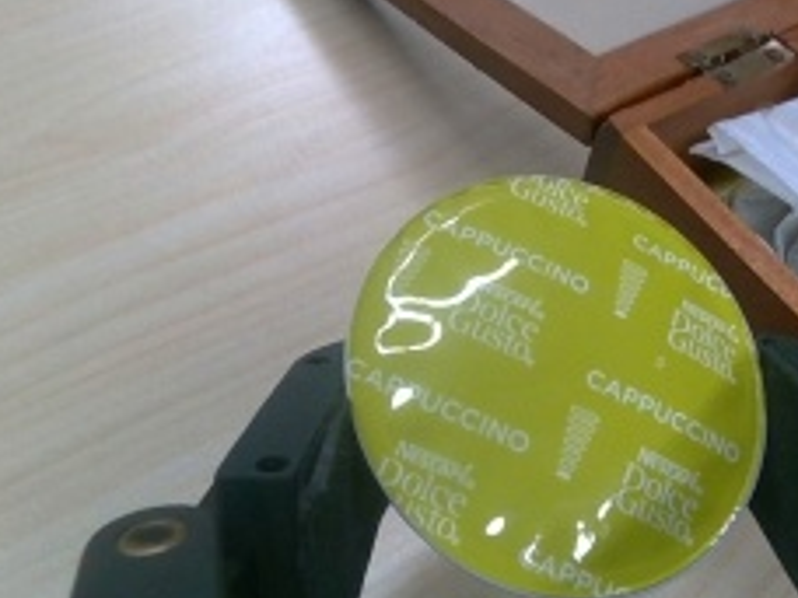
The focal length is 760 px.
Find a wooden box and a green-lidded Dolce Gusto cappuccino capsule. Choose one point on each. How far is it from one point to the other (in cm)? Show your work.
Wooden box: pixel (631, 96), depth ≈ 16.4 cm
Green-lidded Dolce Gusto cappuccino capsule: pixel (551, 372), depth ≈ 8.8 cm
Offset in the image plane ≈ 6.2 cm
Depth offset = 16.4 - 8.8 = 7.6 cm
Distance = sqrt(offset in the image plane^2 + depth offset^2) = sqrt(6.2^2 + 7.6^2) = 9.8 cm
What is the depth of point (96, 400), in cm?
16.6
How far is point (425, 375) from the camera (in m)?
0.086
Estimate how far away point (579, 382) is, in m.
0.088
